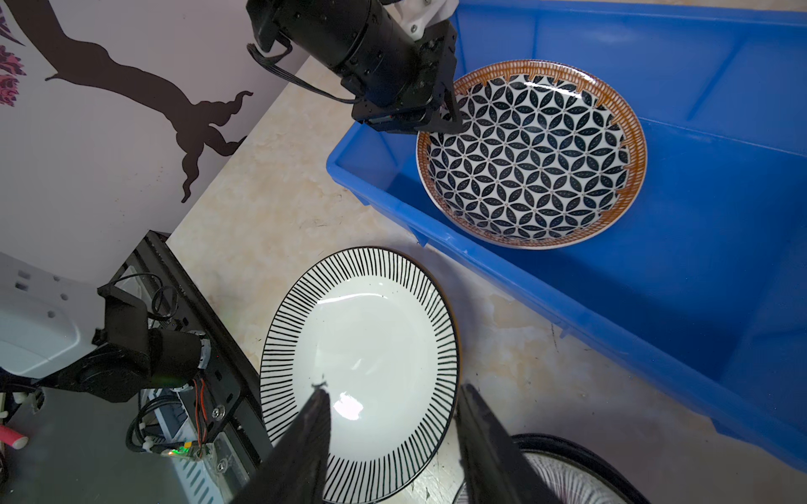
**Question:** To line up sideways with the black-white geometric plate seen at (362,331), should the gripper move to the left or to the right?
**Answer:** Left

**Question:** In this frame, does nudging the gripper right put more distance between it and the blue bin seen at (679,292)?
**Answer:** No

